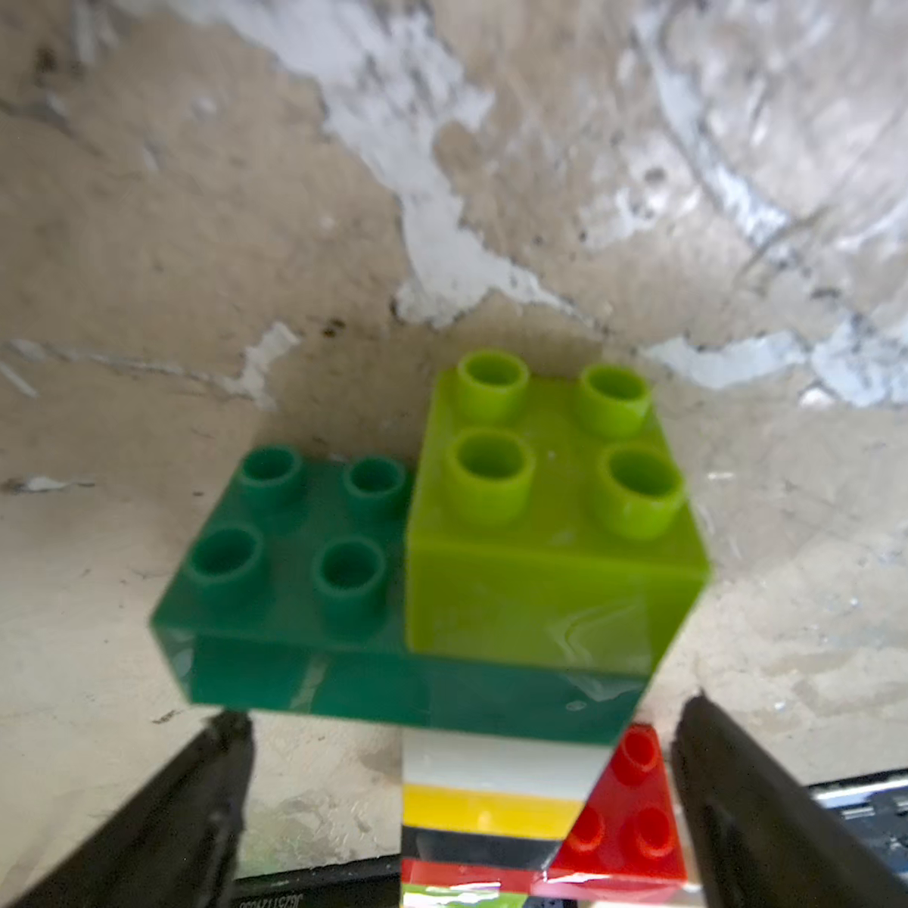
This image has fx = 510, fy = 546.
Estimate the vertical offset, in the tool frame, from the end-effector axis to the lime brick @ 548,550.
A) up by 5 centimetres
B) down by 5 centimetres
A
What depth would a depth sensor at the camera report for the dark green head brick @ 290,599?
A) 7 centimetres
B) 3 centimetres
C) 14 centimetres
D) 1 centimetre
A
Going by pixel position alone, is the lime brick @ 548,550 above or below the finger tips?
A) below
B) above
B
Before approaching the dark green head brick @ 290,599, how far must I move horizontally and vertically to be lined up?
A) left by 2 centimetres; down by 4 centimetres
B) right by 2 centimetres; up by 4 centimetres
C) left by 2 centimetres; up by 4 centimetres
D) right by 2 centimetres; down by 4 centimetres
C
